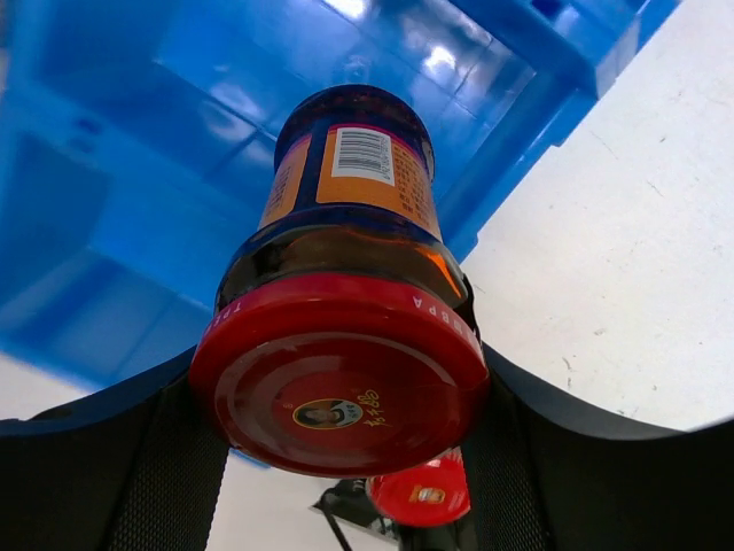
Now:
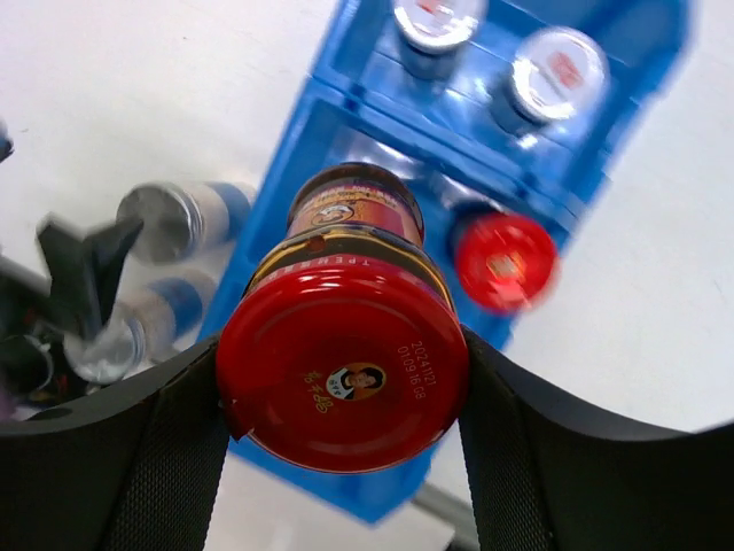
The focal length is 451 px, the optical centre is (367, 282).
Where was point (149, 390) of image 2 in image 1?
on the gripper
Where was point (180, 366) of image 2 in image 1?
on the gripper
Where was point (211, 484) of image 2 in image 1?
on the gripper
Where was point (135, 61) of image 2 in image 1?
out of view
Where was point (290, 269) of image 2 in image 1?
moved
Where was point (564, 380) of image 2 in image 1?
[529, 295]
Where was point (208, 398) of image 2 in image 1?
on the gripper
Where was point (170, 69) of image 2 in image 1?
out of view
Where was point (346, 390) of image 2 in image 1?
moved
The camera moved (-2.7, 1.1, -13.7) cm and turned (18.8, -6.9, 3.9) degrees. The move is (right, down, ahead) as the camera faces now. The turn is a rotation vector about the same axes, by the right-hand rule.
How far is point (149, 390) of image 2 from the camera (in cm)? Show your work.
Match in image 1: it moves with the camera, so can't triangulate
Estimated depth ≈ 8.9 cm
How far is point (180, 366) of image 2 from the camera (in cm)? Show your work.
Match in image 1: it moves with the camera, so can't triangulate
Estimated depth ≈ 10.4 cm
